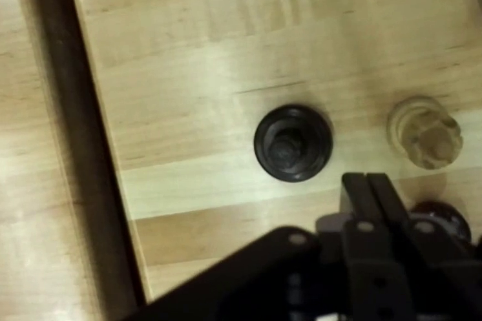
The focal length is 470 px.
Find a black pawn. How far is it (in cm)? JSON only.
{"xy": [294, 139], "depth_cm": 21.0}
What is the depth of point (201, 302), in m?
0.095
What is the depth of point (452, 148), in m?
0.163
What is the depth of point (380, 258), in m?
0.107
